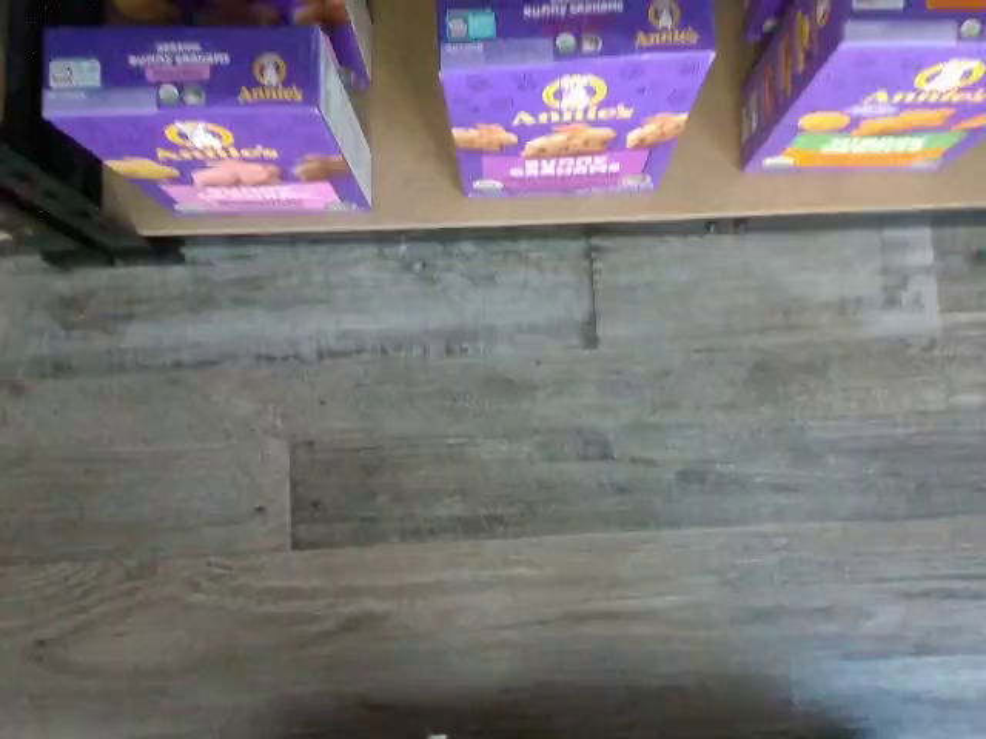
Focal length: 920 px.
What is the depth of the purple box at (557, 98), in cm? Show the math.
True size ~ 13.7 cm
Endpoints: (446, 98), (695, 98)
Size in pixels = 695 - 446 = 249 px
Depth = focal length * true size / size in pixels = 920 * 13.7 / 249 = 50.6 cm
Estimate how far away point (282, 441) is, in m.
0.71
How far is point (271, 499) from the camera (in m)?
0.71
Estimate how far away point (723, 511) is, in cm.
70.1
